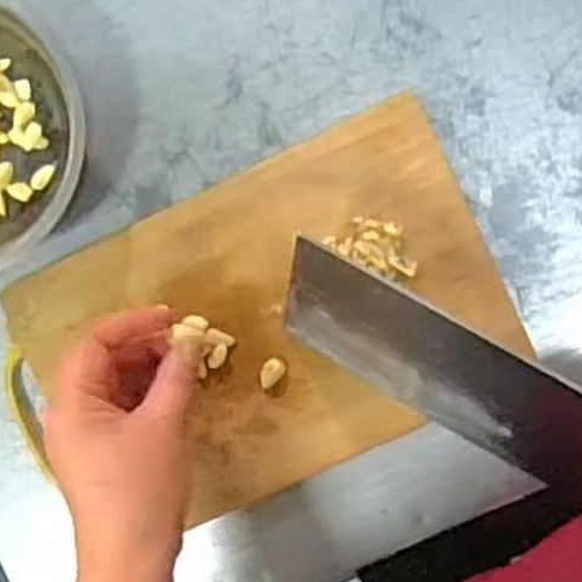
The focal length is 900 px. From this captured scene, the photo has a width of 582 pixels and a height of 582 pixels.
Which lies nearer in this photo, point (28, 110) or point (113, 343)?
point (113, 343)

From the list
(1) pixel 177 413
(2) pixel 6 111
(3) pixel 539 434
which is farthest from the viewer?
(2) pixel 6 111

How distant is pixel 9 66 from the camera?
0.569 metres

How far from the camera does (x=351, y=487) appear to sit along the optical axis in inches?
21.34

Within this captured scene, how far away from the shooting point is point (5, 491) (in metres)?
0.576

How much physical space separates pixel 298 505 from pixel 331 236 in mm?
166

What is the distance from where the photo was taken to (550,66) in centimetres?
52.6

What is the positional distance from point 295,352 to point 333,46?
0.603ft

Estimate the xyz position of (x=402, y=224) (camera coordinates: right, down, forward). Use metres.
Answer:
(0.065, -0.038, 0.521)

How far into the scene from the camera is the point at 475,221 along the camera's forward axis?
1.723 ft

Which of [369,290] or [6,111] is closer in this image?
[369,290]

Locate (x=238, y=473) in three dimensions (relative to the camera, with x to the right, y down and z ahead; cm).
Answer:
(-3.1, 11.1, 54.4)

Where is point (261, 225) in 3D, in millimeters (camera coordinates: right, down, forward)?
(-16, -38, 539)

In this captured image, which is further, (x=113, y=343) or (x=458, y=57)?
(x=458, y=57)

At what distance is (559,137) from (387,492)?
23.6 centimetres

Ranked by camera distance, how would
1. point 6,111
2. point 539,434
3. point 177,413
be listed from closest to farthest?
1. point 177,413
2. point 539,434
3. point 6,111

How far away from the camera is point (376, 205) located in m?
0.524

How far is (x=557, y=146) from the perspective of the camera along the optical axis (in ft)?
1.722

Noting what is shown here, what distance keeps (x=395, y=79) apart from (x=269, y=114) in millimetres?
78

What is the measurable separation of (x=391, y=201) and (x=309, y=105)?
0.079m

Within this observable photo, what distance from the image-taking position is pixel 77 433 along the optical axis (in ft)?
1.429

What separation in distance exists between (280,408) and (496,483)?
13.7 cm

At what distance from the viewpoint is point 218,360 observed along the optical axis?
0.533 m
